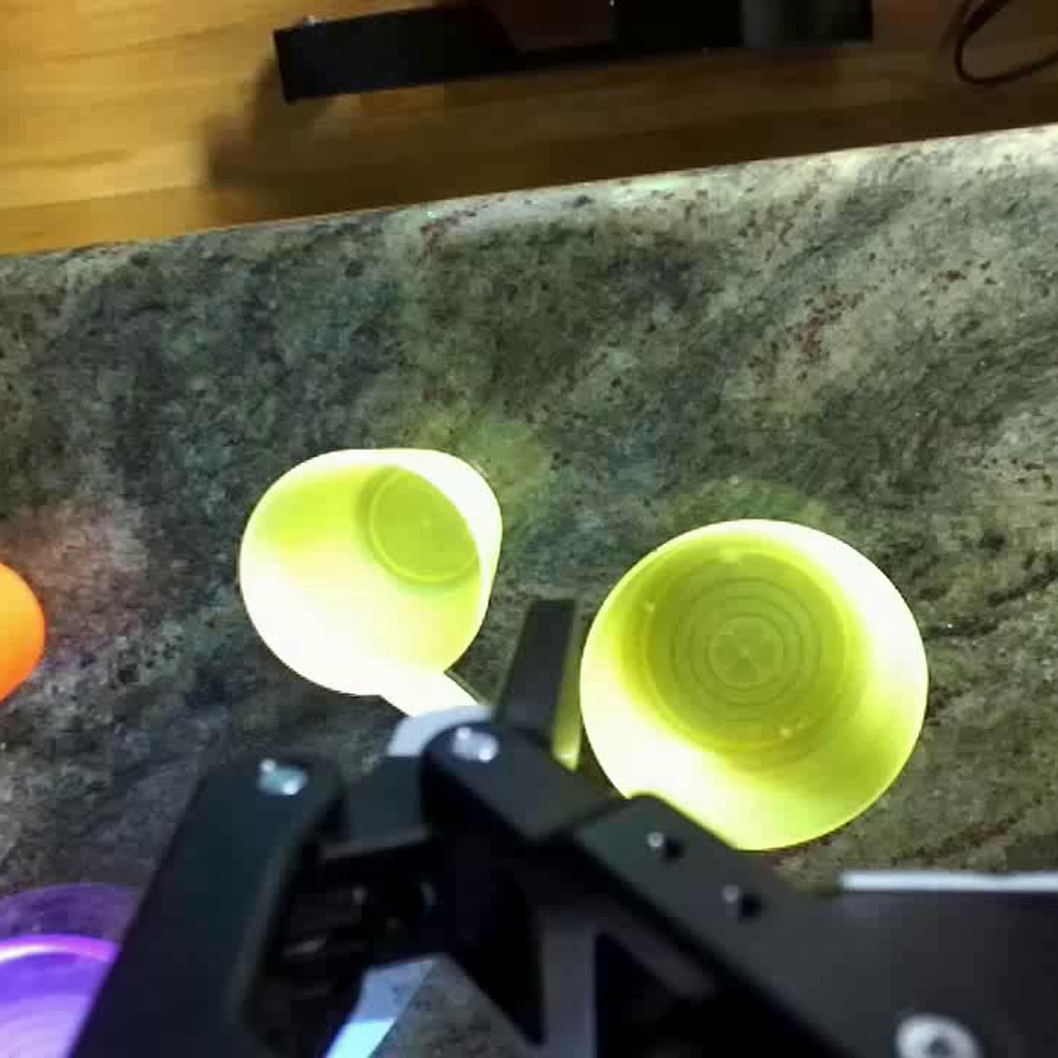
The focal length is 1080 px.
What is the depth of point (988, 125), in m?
1.178
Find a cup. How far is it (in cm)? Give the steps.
Position in the image: (756, 673)
Edges: (603, 607), (911, 750)
Apparent size = √((911 - 603)² + (750 - 607)²) = 340 px
Real size ≈ 11.8 cm
Distance from the camera = focal length × real size / apparent size = 1080 × 11.8 / 340 = 37.5 cm
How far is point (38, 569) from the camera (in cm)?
41.8
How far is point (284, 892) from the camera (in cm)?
9.2
